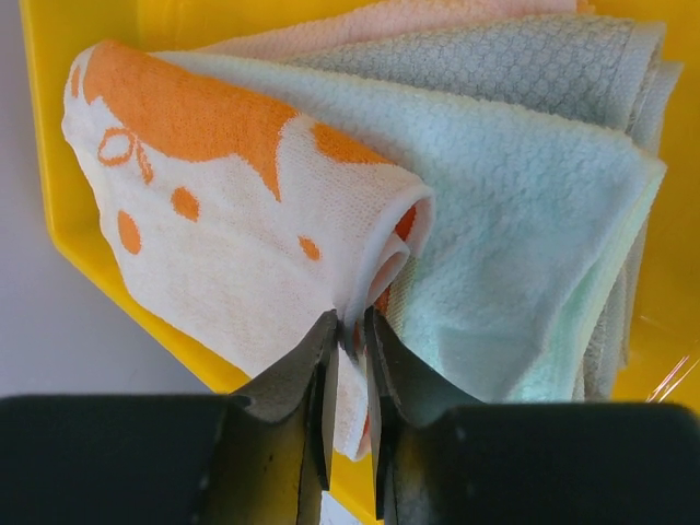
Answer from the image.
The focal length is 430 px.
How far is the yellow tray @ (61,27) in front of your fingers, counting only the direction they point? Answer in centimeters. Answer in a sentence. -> Projected onto the approach axis, the distance from the fingertips to the yellow tray @ (61,27) comes to 17.3 cm.
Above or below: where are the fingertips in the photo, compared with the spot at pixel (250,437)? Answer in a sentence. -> In the photo, the fingertips are above the spot at pixel (250,437).
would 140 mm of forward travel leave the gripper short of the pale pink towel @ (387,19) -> nope
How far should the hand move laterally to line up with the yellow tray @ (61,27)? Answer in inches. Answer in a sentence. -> The lateral offset of the yellow tray @ (61,27) from the gripper fingertips is 6.4 in left.
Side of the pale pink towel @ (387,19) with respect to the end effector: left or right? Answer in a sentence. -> Relative to the end effector, the pale pink towel @ (387,19) falls on the right.
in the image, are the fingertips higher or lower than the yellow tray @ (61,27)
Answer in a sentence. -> The fingertips are lower in the image.
